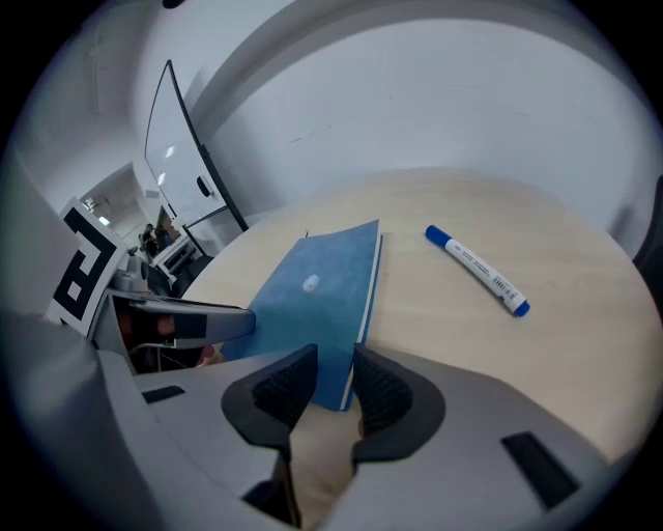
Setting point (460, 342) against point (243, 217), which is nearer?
point (460, 342)

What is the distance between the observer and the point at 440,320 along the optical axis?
0.11 meters

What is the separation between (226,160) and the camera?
88.3 cm

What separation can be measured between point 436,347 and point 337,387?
0.273 feet

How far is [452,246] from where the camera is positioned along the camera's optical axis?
15.5cm

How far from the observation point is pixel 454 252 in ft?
0.50

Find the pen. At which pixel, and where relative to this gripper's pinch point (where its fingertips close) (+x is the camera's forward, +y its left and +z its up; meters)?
(477, 269), offset (0.020, -0.152, 0.048)

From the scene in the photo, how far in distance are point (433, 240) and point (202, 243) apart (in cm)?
313.0

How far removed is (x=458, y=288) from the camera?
0.421ft

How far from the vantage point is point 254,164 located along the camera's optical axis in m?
0.83

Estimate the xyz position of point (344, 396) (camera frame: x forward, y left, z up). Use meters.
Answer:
(0.099, -0.008, -0.102)

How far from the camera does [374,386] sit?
0.07 metres

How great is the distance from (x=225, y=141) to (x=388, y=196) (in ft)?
3.86

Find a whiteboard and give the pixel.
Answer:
(188, 156)

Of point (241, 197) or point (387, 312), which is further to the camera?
point (241, 197)

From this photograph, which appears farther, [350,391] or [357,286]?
[357,286]

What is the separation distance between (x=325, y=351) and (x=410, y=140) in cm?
72.3

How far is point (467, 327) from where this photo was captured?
0.329 ft

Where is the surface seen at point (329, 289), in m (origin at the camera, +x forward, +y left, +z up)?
(0.151, 0.004, -0.025)
